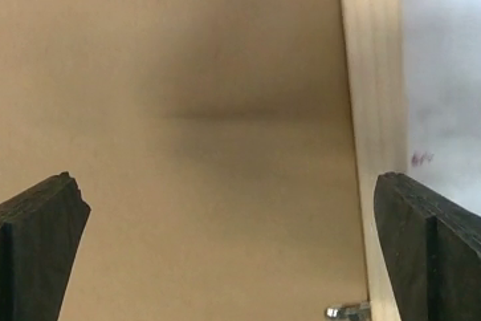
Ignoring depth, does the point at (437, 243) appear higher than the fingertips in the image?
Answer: No.
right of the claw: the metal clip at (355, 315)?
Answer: Yes.
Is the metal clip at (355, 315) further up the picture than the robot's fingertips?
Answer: No.
